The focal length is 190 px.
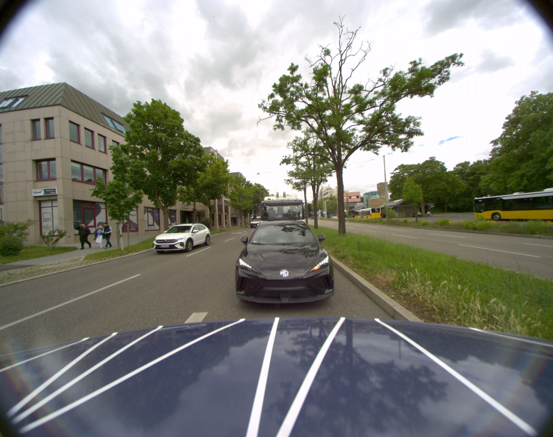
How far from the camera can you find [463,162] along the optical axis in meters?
54.8

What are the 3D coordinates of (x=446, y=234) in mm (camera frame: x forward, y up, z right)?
(15247, -1080, 13298)

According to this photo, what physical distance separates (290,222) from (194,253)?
18.1 ft

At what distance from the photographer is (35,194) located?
1556cm

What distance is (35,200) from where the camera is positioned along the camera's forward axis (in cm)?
1570

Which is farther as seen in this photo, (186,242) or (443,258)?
(186,242)

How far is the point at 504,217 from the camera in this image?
21.3 meters

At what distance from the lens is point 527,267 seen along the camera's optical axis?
18.2 feet

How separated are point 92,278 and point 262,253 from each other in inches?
242

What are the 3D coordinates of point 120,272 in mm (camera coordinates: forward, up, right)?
(7017, -1854, -5682)

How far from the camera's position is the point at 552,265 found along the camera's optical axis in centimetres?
582

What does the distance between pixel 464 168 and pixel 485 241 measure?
59.6 m

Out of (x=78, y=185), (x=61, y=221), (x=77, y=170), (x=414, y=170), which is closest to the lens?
(x=61, y=221)

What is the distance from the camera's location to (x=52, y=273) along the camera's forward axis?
6.91 metres

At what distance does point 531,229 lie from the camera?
11.7 m

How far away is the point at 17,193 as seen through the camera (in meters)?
15.7

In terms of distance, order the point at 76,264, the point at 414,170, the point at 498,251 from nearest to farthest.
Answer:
the point at 498,251
the point at 76,264
the point at 414,170

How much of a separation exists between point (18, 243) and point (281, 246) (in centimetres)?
1641

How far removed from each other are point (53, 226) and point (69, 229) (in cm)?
165

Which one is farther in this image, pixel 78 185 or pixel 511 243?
pixel 78 185

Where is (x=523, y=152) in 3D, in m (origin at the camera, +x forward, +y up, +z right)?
(23.23, 8.21, 29.41)

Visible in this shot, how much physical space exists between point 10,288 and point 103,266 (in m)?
2.65

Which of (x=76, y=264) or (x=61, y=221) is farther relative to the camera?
(x=61, y=221)
